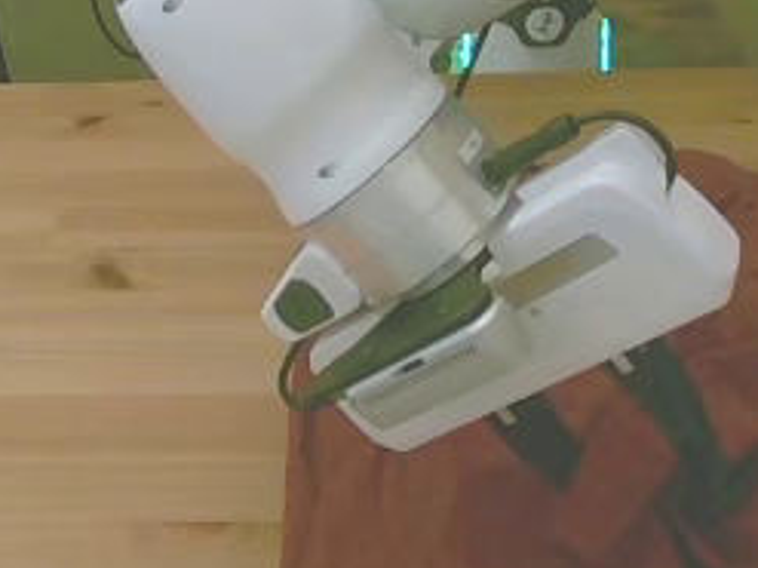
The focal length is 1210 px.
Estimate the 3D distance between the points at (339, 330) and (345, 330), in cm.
0.3
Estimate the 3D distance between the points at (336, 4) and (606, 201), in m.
0.128
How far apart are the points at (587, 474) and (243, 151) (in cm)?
22.3
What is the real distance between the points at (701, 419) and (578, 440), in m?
0.064
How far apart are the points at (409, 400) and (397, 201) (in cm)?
12.6
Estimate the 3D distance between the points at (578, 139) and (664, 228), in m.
0.046
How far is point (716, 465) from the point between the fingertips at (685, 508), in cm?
4.3
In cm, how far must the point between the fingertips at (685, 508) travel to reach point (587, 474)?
4.6
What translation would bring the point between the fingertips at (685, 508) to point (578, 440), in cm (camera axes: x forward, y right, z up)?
1.1, -4.7, 2.8
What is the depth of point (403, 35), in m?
0.518
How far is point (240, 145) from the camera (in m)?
0.479
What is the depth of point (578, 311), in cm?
49.1
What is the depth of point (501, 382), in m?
0.528
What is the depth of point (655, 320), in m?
0.480
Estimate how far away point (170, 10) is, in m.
0.459
